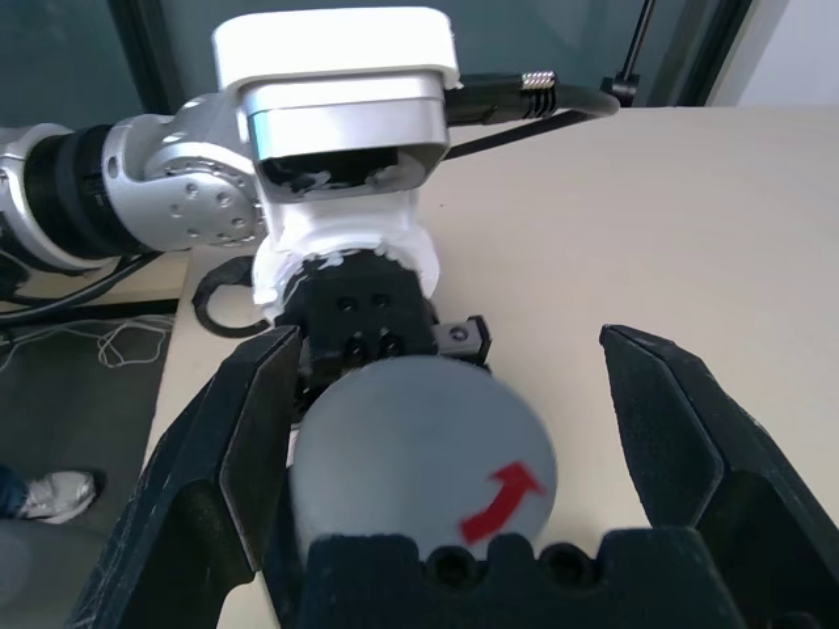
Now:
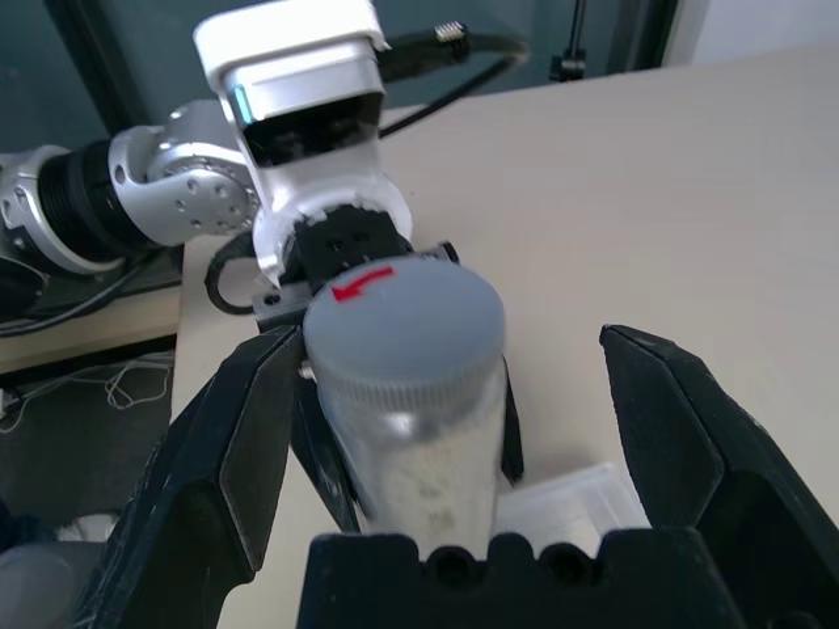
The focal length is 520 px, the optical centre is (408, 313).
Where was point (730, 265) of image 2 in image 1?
[763, 333]
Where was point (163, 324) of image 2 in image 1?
[165, 287]
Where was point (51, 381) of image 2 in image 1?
[44, 329]
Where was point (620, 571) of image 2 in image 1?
on the gripper
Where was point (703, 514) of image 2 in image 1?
on the gripper
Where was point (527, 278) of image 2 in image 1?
[548, 315]
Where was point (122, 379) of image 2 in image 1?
[116, 337]
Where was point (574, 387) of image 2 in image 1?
[583, 444]
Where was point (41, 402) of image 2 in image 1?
[31, 349]
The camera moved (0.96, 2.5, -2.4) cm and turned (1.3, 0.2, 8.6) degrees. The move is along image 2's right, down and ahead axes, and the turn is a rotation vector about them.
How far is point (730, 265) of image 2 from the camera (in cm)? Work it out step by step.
Match in image 1: (763, 333)
Lens distortion: small
Without the rotation = (763, 333) rotated by (-1.3, -0.2, -8.6) degrees = (760, 292)
Parallax in x = 760 − 730 = 30 px
Pixels from centre = 760 − 408 = 352 px
Depth = (focal length × move right − pixels from centre × move ahead) ÷ parallax = (520 × 0.96 − 352 × (-2.4)) ÷ 30 = (499.2 − (-844.8)) ÷ 30 = 1344 ÷ 30 = 44.8 cm
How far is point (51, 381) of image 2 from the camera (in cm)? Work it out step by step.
Match in image 1: (44, 329)
Lens distortion: small
Without the rotation = (44, 329) rotated by (-1.3, -0.2, -8.6) degrees = (48, 395)
Parallax in y = 395 − 381 = 14 px
Pixels from centre = 395 − 313 = 82 px
Depth = (focal length × move down − pixels from centre × move ahead) ÷ parallax = (520 × 2.5 − 82 × (-2.4)) ÷ 14 = (1300 − (-196.8)) ÷ 14 = 1496.8 ÷ 14 = 106.9 cm
